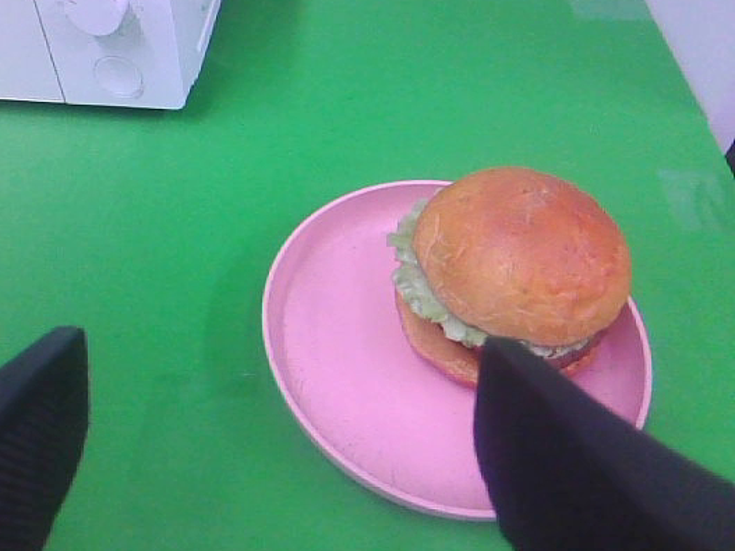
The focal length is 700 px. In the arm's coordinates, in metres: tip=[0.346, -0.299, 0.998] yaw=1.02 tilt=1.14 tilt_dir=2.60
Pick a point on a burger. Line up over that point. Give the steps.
Burger: at (519, 258)
Where the gripper would land: below the image
Offset right in the image ~ 0.110 m
Offset up in the image ~ 0.144 m
Image right, in the arm's axes = (cos(yaw), sin(yaw)) = (cos(1.02), sin(1.02)) = (0.523, 0.852)
Image up, in the arm's axes = (-sin(yaw), cos(yaw)) = (-0.852, 0.523)
Move = offset right * image right + offset up * image up = 0.110 * (0.523, 0.852) + 0.144 * (-0.852, 0.523) = (-0.065, 0.169) m
New position = tip + move = (0.346, -0.299) + (-0.065, 0.169) = (0.281, -0.130) m
Distance to move = sqrt((-0.065)**2 + 0.169**2) = 0.181 m
Already lined up (within 0.02 m)? 0.181 >= 0.02, so no
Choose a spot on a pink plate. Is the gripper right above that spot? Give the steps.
Pink plate: at (331, 366)
Where the gripper would land: below the image
Offset right in the image ~ 0.027 m
Offset up in the image ~ 0.145 m
Image right, in the arm's axes = (cos(yaw), sin(yaw)) = (cos(1.02), sin(1.02)) = (0.523, 0.852)
Image up, in the arm's axes = (-sin(yaw), cos(yaw)) = (-0.852, 0.523)
Move = offset right * image right + offset up * image up = 0.027 * (0.523, 0.852) + 0.145 * (-0.852, 0.523) = (-0.109, 0.099) m
New position = tip + move = (0.346, -0.299) + (-0.109, 0.099) = (0.237, -0.200) m
Distance to move = sqrt((-0.109)**2 + 0.099**2) = 0.147 m
Lined up (within 0.02 m)? 0.147 >= 0.02, so no
